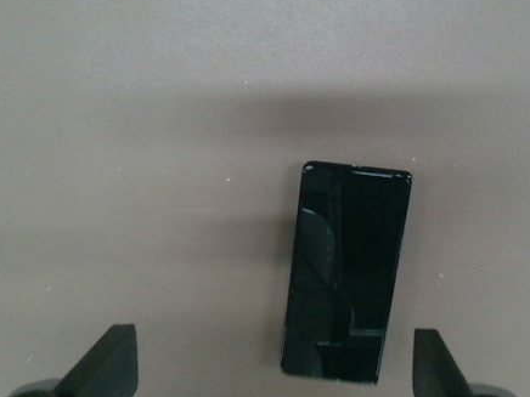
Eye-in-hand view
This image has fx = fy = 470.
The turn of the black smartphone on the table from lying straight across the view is 85 degrees.
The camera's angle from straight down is 19 degrees.
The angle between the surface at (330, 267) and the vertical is 89 degrees.
